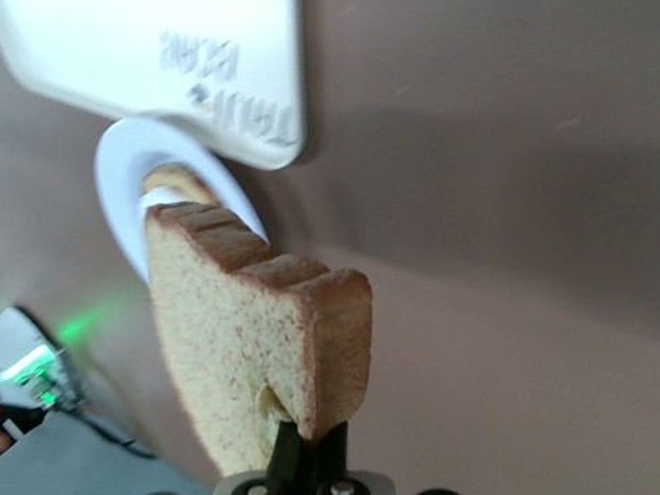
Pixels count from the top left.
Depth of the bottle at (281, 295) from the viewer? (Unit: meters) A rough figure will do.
I don't see any bottle in this image.
Hey, which is nearer the camera, the spot at (40, 246) or the spot at (530, 140)?
The spot at (530, 140)
Point to a slice, then give the depth in meters.
(248, 344), 0.16 m
